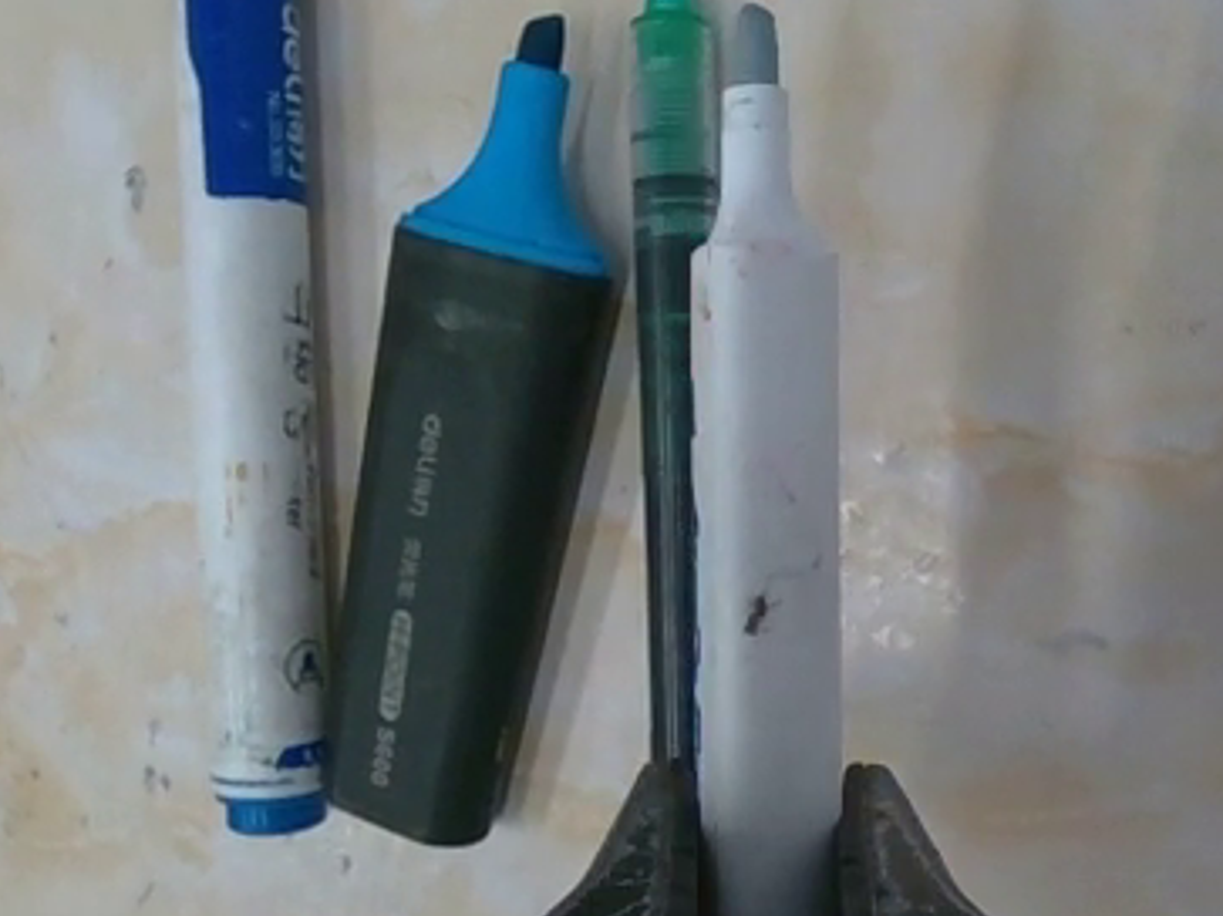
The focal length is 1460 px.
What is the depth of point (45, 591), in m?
0.213
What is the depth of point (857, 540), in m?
0.170
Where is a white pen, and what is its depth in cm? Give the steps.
Location: (244, 92)
Opposite edges: (188, 306), (306, 302)
Span in the image = √((306 - 188)² + (306 - 302)²) = 118 px
Real span ≈ 1.4 cm
Depth = focal length · real span / span in the image = 1460 · 1.4 / 118 = 17.3 cm
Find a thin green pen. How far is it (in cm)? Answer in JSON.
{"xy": [672, 136], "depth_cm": 16.5}
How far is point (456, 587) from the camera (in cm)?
17.3
